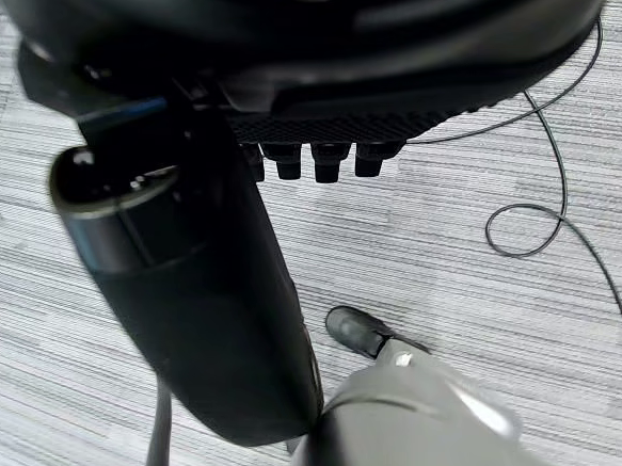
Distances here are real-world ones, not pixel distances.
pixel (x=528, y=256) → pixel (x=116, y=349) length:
83.4 cm.
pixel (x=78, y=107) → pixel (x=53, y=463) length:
96.2 cm.
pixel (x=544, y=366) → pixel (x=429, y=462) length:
59.1 cm.
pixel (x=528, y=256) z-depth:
56.8 cm.
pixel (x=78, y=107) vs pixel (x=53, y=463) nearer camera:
Pixel (x=78, y=107).
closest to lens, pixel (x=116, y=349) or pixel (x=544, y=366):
Pixel (x=544, y=366).
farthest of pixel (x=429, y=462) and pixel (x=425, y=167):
Pixel (x=425, y=167).
